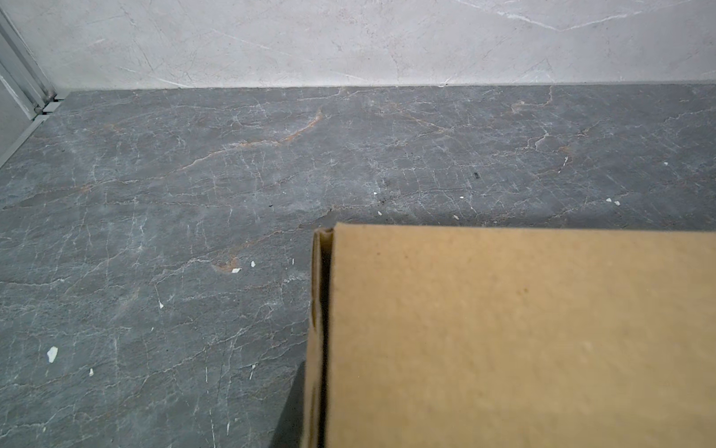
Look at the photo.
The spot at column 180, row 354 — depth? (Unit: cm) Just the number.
20.1
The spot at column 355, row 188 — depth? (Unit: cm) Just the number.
30.5
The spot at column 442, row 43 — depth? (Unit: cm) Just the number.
42.5
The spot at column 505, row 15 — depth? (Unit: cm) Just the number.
41.2
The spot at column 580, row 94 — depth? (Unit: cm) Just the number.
44.5
